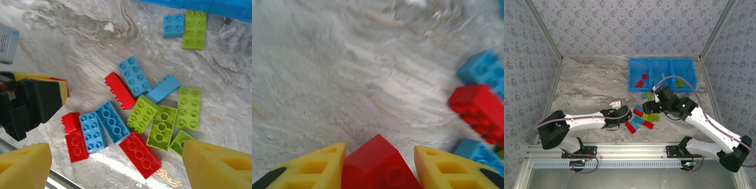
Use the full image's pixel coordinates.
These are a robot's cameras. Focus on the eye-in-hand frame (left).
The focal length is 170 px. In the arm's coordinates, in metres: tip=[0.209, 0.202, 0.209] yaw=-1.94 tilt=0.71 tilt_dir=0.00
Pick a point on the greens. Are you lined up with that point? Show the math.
Greens: pixel (188, 109)
Where the gripper would land, going straight down: (150, 131)
Error right in the picture ≈ 0.057 m
Error up in the picture ≈ 0.031 m
Picture right, in the arm's axes = (cos(yaw), sin(yaw)) = (cos(-1.94), sin(-1.94)) = (-0.361, -0.933)
Picture up, in the arm's axes = (-sin(yaw), cos(yaw)) = (0.933, -0.361)
Move = error right * picture right + error up * picture up = 0.057 * (-0.361, -0.933) + 0.031 * (0.933, -0.361) = (0.008, -0.064) m
Goal = tip + move = (0.209, 0.202) + (0.008, -0.064) = (0.217, 0.138) m
Length of the move = sqrt(0.008^2 + (-0.064)^2) = 0.064 m
Lined up (within 0.02 m)? 0.064 >= 0.02, so no
